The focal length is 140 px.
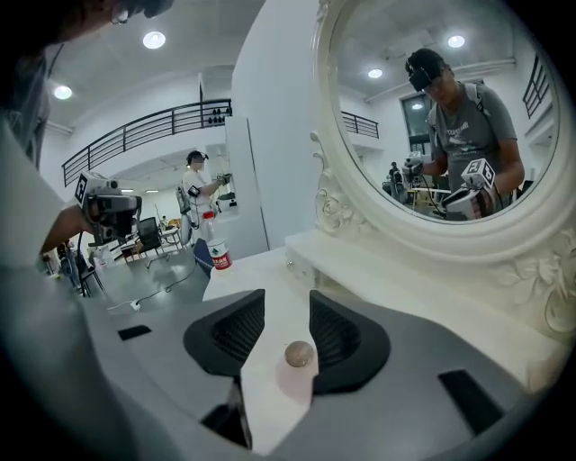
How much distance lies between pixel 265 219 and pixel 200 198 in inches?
34.27

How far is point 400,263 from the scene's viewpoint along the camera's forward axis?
220 mm

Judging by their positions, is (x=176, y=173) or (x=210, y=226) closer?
(x=210, y=226)

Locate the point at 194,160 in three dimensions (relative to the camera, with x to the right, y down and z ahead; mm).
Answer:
(-1253, -896, 1495)

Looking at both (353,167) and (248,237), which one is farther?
(248,237)

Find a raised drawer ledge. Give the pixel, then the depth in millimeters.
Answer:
[378,271], 231 millimeters

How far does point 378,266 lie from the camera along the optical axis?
244 millimetres

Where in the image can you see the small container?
(299, 357)

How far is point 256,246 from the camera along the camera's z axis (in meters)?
1.658

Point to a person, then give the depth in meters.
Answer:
(196, 194), 1.437 meters

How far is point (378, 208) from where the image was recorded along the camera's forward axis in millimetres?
247

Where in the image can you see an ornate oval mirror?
[450,116]

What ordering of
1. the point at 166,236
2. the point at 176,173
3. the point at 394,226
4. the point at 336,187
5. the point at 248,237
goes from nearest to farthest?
the point at 394,226 → the point at 336,187 → the point at 248,237 → the point at 166,236 → the point at 176,173

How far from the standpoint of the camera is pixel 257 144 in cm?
106.7

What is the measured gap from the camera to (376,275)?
22.4 cm

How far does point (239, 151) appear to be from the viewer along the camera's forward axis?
1316 millimetres

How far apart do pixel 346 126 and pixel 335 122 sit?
31 mm

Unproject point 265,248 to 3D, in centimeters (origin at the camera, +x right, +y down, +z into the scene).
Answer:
(-30.6, 25.6, 171.3)

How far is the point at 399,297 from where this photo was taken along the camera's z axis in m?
0.165

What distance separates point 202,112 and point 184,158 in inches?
51.66

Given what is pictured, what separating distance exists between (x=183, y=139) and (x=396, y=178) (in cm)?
406.8
